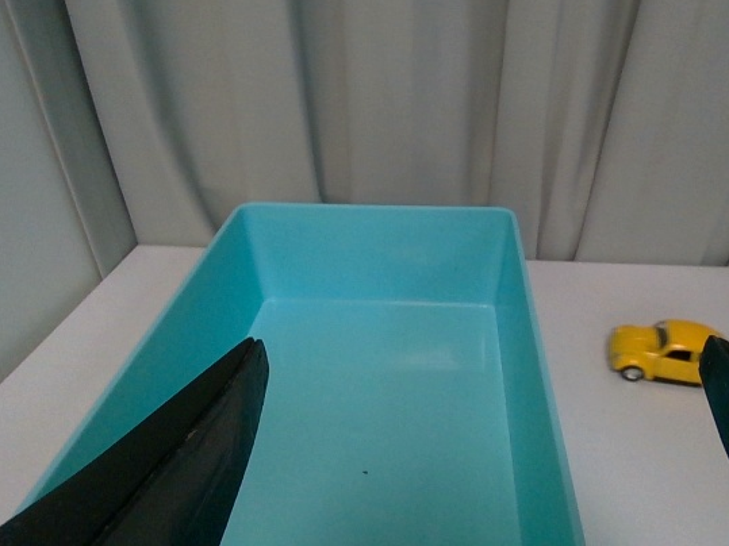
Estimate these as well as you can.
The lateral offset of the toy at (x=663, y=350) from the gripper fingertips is 17.9 cm right.
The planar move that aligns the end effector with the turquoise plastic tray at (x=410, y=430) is 2.0 cm left and 25.0 cm down.
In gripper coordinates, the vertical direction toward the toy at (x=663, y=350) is down.
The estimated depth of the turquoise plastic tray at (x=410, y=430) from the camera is 38.8 cm.
